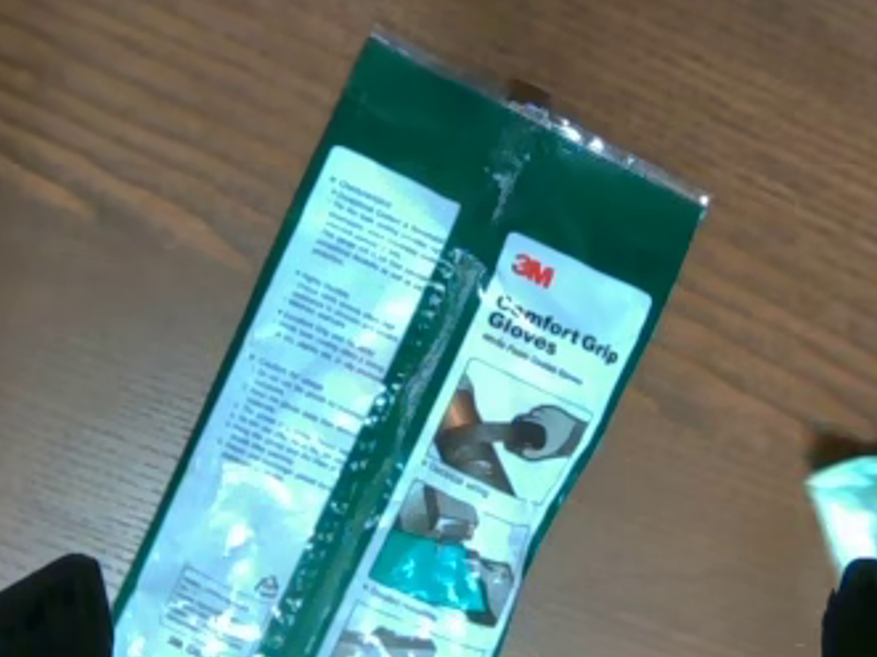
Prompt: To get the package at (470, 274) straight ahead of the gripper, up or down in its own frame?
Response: down

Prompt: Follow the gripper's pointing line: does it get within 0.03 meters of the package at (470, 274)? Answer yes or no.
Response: no

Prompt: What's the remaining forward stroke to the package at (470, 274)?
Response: 20.9 centimeters

